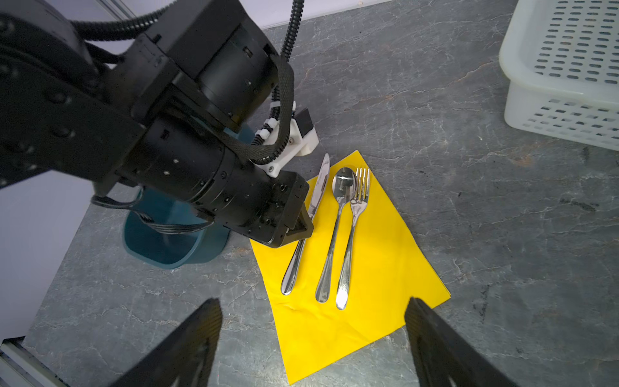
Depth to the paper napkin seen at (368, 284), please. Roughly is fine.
10 in

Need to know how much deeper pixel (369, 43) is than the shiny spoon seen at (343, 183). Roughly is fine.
4 in

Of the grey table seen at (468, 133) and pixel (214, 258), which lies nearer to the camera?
The grey table seen at (468, 133)

